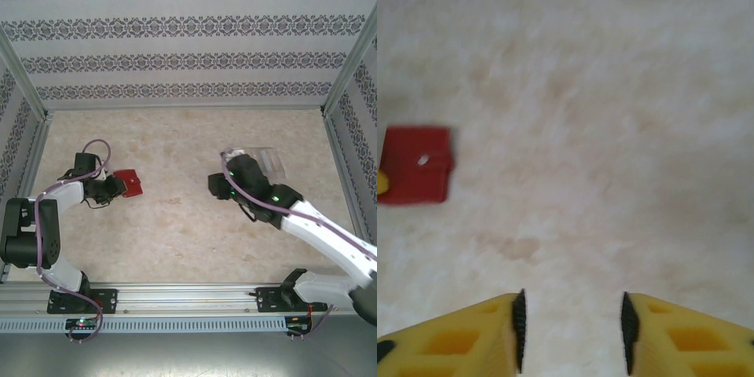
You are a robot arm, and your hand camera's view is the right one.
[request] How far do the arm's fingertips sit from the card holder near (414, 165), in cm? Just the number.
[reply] 35
